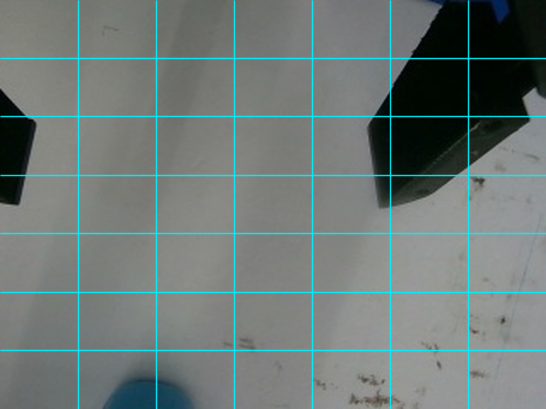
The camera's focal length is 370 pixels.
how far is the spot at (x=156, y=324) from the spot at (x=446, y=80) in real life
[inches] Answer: Around 6.3 inches
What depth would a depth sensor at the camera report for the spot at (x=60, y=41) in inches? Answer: Around 6.4 inches
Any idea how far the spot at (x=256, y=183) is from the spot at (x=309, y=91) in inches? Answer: Around 2.0 inches
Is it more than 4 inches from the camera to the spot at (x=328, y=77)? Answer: Yes
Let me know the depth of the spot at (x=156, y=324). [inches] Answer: Around 7.0 inches
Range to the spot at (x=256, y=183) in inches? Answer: Around 7.1 inches
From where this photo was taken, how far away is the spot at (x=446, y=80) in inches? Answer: Around 2.8 inches
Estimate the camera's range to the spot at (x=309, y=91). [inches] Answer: Around 7.2 inches
